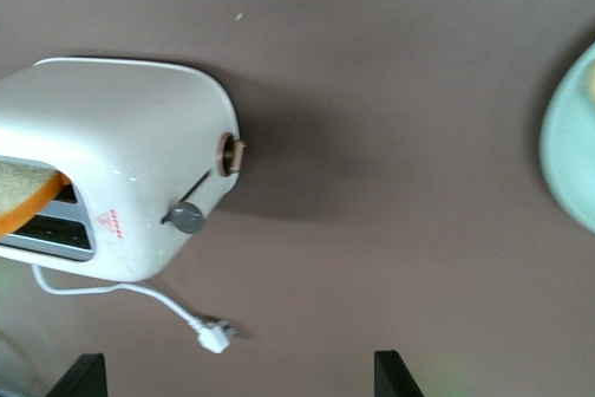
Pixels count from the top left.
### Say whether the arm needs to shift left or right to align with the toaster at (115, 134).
left

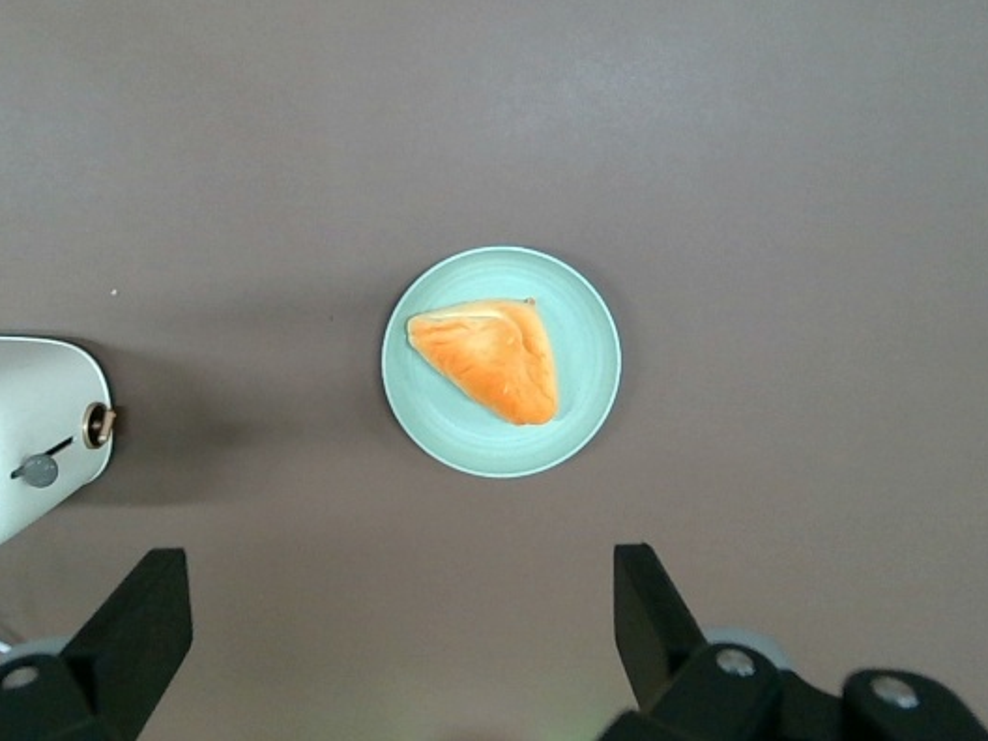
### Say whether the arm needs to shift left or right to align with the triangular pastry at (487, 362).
right

